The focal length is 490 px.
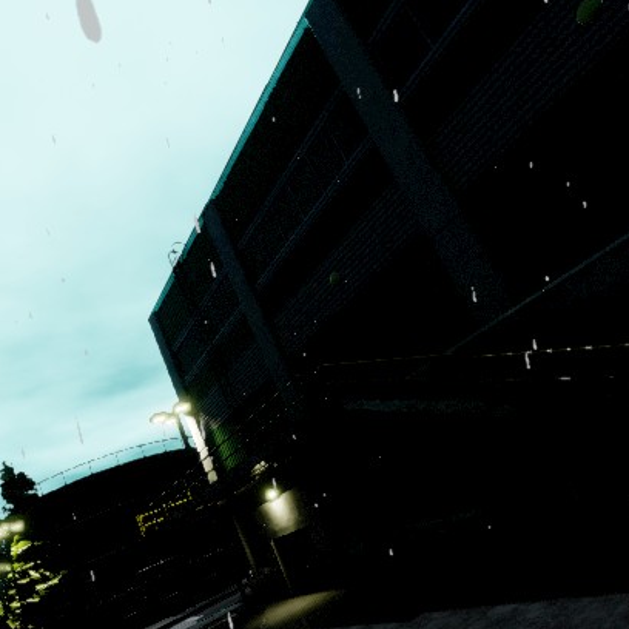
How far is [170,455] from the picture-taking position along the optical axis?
40.4 meters

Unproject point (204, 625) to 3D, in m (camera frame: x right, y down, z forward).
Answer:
(-5.29, 14.84, 21.51)

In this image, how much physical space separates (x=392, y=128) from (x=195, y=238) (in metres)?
10.9

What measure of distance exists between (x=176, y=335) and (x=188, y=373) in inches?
77.0

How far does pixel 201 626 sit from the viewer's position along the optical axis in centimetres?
2145

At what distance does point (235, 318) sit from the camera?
64.0ft

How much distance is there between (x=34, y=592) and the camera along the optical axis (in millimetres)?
29666

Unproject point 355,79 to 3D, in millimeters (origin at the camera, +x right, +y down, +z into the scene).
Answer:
(985, -5834, 13551)

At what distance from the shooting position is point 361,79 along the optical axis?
44.0 ft

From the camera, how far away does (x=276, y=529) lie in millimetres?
18871

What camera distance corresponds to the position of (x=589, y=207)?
9767mm

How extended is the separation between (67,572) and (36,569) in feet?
6.85

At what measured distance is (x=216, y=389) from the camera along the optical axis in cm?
2129

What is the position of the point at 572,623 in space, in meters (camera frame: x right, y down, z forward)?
(3.68, 4.42, 6.65)

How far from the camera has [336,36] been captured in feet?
45.6
